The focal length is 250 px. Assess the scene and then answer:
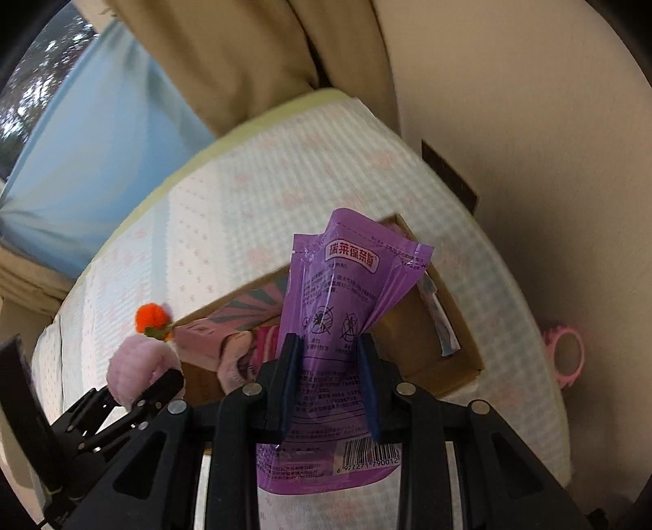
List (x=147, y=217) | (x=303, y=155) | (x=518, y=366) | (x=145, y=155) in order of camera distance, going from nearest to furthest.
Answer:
(x=518, y=366), (x=303, y=155), (x=147, y=217), (x=145, y=155)

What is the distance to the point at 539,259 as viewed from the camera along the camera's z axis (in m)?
0.345

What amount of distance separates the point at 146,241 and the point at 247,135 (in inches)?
15.03

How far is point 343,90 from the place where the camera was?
54.9cm

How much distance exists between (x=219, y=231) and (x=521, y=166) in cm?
55.6

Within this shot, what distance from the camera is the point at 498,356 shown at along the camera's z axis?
22.8 cm

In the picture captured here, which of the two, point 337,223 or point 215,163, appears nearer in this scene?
point 337,223

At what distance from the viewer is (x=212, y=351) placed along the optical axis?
31.5cm

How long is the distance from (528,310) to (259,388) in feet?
0.997

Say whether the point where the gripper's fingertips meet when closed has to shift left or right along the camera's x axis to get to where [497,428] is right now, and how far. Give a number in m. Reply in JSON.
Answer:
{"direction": "right", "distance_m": 0.049}

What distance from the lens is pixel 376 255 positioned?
0.125 metres

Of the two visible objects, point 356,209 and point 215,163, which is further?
point 215,163

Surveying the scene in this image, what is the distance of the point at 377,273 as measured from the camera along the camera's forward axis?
0.404ft

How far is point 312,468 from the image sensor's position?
3.28 inches

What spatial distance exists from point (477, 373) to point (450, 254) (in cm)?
17.1

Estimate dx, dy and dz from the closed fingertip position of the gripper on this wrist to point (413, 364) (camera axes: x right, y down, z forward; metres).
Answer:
(0.095, 0.060, 0.127)

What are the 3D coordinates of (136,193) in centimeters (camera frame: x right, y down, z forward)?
(-78.6, -34.8, 77.2)

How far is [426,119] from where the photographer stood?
50.2 centimetres

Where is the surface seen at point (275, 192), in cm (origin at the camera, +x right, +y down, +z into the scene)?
(-9.1, -15.2, 42.3)

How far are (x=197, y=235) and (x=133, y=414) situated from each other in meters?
0.420

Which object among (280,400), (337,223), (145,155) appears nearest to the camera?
(280,400)

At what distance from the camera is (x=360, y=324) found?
11.4cm

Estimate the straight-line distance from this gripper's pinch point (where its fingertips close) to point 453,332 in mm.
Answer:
119

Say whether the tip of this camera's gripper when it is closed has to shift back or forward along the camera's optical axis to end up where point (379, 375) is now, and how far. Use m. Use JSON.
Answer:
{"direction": "back", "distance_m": 0.046}

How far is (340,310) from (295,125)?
522 millimetres

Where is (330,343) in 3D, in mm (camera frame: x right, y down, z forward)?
(2, 28, 105)

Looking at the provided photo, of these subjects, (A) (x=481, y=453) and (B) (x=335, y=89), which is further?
(B) (x=335, y=89)
